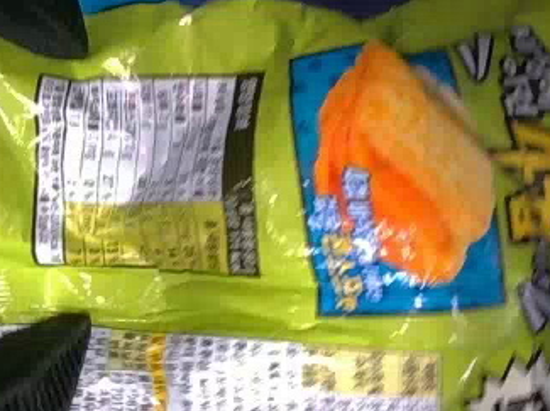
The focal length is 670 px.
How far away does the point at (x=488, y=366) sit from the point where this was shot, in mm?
around 169 millimetres

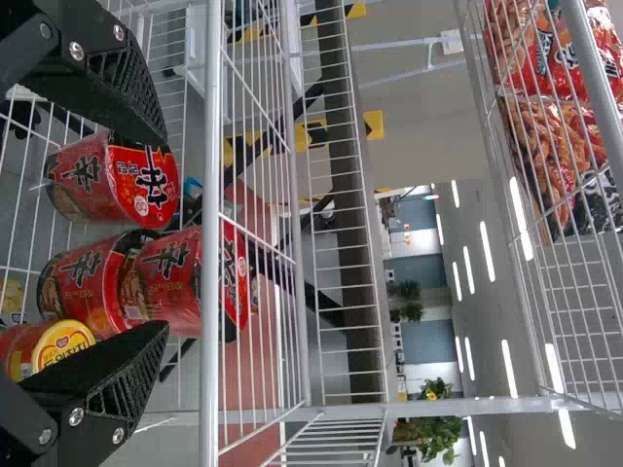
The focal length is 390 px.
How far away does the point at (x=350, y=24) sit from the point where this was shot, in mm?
around 1829 millimetres

